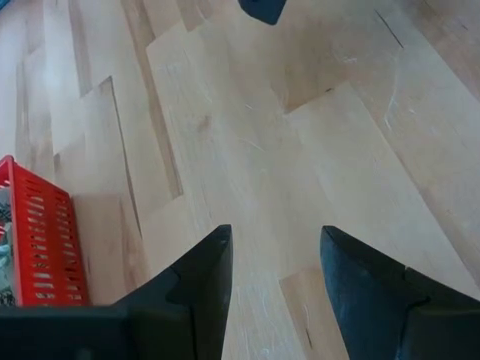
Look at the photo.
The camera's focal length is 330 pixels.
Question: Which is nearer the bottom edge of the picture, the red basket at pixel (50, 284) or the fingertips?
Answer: the red basket at pixel (50, 284)

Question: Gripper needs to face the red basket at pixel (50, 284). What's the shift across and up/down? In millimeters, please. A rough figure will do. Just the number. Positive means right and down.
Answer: [-142, 81]

